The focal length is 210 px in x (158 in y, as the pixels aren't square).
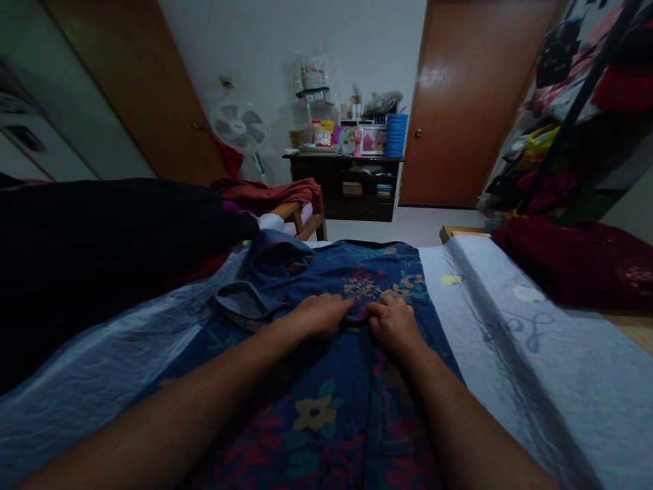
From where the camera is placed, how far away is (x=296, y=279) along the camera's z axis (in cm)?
50.2

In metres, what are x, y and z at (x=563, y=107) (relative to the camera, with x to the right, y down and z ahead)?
(1.265, -0.993, 0.892)

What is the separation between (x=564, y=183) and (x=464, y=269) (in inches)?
46.48

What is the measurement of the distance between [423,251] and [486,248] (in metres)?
0.17

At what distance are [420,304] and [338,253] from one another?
28.3cm

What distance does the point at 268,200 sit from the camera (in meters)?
0.77

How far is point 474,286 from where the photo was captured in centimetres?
41.0

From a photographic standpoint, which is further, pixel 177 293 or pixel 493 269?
pixel 493 269

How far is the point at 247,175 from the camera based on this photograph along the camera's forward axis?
7.693ft

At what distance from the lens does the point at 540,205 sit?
965 millimetres

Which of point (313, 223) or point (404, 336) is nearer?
point (404, 336)

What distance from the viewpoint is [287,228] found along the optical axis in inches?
31.06

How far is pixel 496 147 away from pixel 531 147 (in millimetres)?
791

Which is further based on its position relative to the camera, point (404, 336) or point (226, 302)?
point (226, 302)

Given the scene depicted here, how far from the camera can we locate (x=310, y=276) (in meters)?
0.52

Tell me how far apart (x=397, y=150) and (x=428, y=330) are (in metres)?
1.60

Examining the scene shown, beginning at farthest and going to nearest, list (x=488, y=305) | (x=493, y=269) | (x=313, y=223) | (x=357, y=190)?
(x=357, y=190) → (x=313, y=223) → (x=493, y=269) → (x=488, y=305)

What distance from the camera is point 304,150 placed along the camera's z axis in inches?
62.82

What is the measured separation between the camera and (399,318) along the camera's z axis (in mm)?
325

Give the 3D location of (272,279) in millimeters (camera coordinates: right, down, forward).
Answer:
(-116, 102, 504)

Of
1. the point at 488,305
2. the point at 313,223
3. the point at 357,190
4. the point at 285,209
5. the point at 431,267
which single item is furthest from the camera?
the point at 357,190

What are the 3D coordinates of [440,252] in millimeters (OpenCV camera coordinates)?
(343, 29, 587)

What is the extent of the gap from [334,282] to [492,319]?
32.1cm
